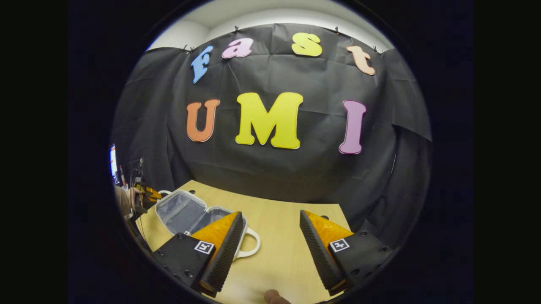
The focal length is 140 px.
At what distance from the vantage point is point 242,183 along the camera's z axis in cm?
80.7

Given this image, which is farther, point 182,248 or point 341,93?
point 341,93

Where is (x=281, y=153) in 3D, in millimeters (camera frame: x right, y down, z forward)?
(63, -69, 719)

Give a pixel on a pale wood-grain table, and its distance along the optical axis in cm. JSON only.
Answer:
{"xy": [279, 253], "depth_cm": 41.0}

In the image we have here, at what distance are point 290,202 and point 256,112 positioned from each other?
1.959ft

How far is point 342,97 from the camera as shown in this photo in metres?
0.56

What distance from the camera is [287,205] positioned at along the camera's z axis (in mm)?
741

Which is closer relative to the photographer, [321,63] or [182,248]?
[182,248]

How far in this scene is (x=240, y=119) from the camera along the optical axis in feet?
2.32

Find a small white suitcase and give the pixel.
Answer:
(186,213)

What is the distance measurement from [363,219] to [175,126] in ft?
5.07

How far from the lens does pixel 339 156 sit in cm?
66.7

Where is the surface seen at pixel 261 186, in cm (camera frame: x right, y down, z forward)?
(-4.5, 14.6, 79.8)

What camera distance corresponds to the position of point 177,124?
2.527ft

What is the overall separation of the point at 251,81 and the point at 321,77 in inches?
14.97

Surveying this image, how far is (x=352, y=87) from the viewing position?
1.750 ft

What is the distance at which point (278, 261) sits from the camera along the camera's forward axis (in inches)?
14.51

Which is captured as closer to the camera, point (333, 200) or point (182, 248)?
point (182, 248)

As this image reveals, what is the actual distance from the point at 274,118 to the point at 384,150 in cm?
68.0
